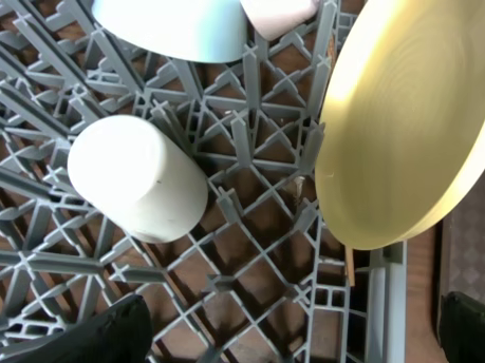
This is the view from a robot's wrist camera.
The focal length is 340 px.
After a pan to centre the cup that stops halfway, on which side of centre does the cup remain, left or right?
Left
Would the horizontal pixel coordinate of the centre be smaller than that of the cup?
No
